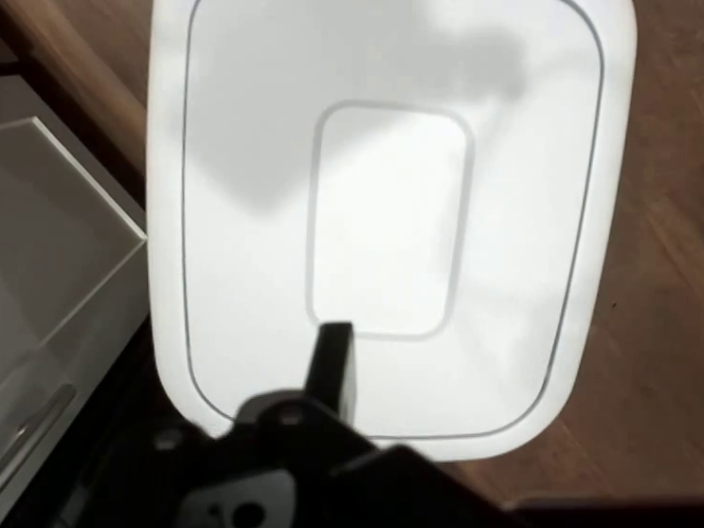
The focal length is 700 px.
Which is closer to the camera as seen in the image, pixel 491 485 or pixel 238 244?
pixel 238 244

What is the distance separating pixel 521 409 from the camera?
1.687 feet

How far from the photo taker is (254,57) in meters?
0.43

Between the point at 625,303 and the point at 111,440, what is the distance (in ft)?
2.86

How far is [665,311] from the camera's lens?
1.12 m

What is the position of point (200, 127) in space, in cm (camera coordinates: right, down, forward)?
(-9.4, -8.5, 44.7)

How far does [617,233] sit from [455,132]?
0.73 metres

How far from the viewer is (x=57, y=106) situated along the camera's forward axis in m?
0.96

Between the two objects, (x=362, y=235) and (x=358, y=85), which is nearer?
(x=358, y=85)

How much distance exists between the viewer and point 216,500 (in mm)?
111

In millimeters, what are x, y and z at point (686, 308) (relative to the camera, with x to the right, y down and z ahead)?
(563, 75, 1124)

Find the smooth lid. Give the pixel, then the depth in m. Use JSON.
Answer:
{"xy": [388, 215], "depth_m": 0.463}

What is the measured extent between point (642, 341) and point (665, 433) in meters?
0.19

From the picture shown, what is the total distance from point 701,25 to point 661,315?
1.506 feet

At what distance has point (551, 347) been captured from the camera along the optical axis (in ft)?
1.63

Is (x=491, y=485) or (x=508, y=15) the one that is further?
(x=491, y=485)

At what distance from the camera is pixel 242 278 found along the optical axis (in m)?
0.48

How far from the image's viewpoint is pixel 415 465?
9.3 centimetres
